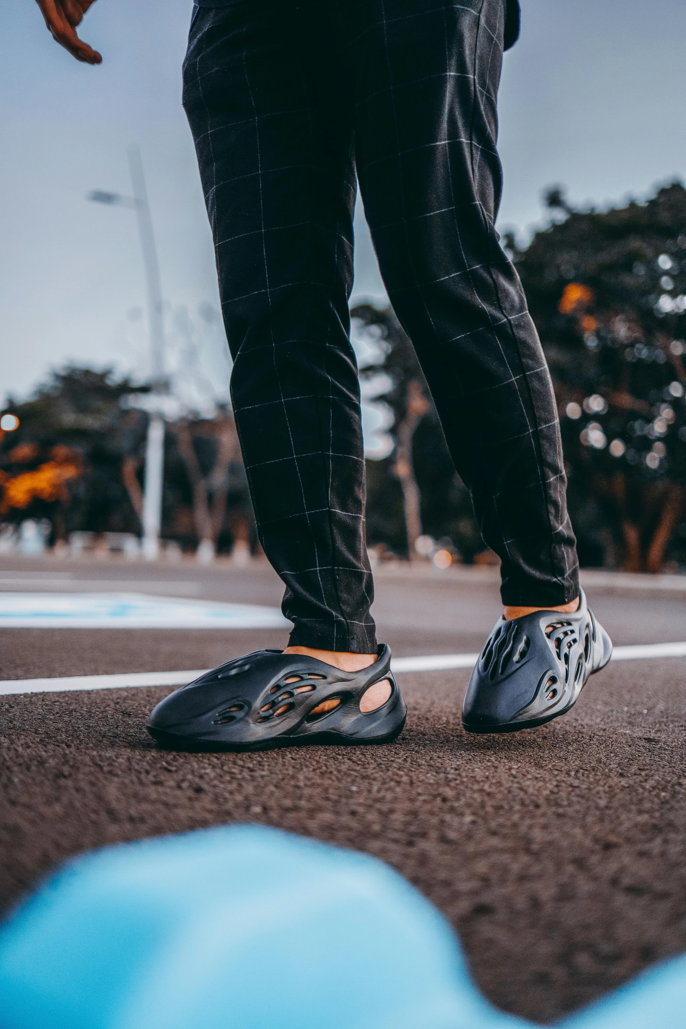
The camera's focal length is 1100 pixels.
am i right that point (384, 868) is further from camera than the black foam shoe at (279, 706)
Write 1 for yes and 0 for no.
0
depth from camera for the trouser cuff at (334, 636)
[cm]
~130.1 cm
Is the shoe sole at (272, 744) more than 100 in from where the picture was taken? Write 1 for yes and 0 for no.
0
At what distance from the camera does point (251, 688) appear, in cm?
~121.6 cm
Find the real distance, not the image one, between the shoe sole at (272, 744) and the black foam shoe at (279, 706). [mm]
~42 mm
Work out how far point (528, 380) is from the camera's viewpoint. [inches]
~52.6 in
